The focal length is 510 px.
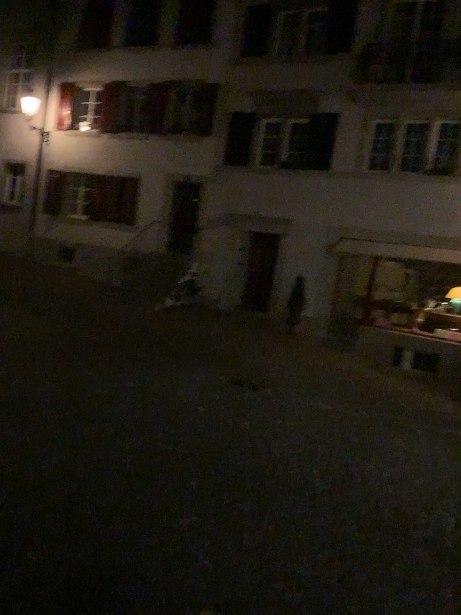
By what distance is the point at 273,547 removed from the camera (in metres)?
3.10

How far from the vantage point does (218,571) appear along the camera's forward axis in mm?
2764

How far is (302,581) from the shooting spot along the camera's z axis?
2844mm

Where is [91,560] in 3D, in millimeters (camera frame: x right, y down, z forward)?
(-694, 1297, 2566)

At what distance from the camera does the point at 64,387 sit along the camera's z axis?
16.3ft

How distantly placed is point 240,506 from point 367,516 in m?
1.04

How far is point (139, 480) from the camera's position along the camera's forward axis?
3.60 meters

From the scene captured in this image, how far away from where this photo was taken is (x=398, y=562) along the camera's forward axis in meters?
3.28

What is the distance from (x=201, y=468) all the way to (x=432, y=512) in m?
1.98

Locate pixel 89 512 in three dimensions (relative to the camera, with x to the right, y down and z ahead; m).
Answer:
(-0.83, 1.25, 3.03)

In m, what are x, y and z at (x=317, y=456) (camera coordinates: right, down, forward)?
(0.84, 1.50, 4.92)

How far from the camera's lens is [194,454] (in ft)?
14.1

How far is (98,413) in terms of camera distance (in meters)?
4.65

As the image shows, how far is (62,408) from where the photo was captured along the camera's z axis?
4.50m
